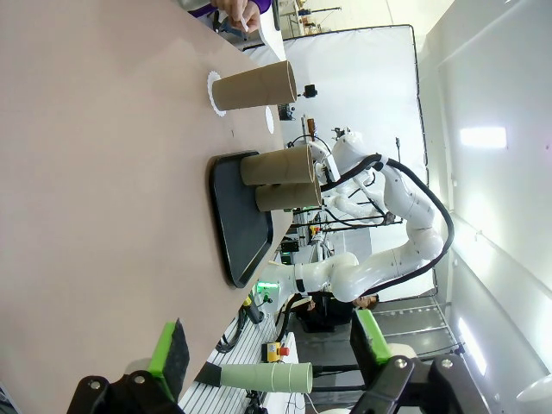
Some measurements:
What distance separates the surface at x=279, y=401 from the camera, in m? Number only.
Answer: 1.112
Is it the surface at x=322, y=252 or the surface at x=187, y=244 that's farther from the camera?
Answer: surface at x=322, y=252
What's the camera depth reading for the surface at x=130, y=339, in m? Number only.
Answer: 0.299
Tell me which of the surface at x=195, y=178 and the surface at x=453, y=345 sits nearer to the lens.
Answer: surface at x=195, y=178
Please determine how far apart the surface at x=322, y=252 and the surface at x=453, y=345 are. (in m) Number only.
Answer: 2.392
